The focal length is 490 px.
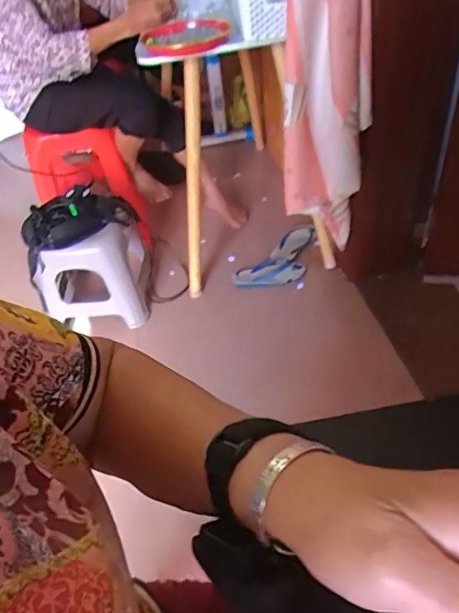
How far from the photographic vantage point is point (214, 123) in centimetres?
222.0

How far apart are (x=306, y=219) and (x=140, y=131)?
71.6 centimetres

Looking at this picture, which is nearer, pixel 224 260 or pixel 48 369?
pixel 48 369

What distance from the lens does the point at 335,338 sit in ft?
4.991

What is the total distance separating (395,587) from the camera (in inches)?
6.75

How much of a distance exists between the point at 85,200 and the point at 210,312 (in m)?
0.525

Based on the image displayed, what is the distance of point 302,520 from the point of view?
8.29 inches

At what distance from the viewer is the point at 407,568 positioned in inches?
6.59

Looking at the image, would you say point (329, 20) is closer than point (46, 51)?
Yes

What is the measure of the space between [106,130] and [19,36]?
30.6cm

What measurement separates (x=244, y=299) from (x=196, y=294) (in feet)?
0.530

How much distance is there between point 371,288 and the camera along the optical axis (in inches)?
64.05

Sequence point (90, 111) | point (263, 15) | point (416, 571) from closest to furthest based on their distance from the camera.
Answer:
point (416, 571) < point (263, 15) < point (90, 111)

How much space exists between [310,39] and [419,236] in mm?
733

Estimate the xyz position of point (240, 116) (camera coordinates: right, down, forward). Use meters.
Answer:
(0.051, -0.857, 2.219)

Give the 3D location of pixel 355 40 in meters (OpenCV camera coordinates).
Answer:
(0.248, -0.524, 0.968)

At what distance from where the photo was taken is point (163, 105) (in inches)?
62.59

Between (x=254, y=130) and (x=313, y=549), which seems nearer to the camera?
(x=313, y=549)

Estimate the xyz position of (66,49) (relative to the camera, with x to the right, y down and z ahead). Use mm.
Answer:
(-420, -660, 1262)

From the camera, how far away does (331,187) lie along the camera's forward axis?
4.242ft

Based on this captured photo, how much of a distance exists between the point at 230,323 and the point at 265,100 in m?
1.019

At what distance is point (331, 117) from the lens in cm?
112.9

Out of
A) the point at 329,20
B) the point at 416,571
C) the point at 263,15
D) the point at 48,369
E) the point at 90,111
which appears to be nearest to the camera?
the point at 416,571
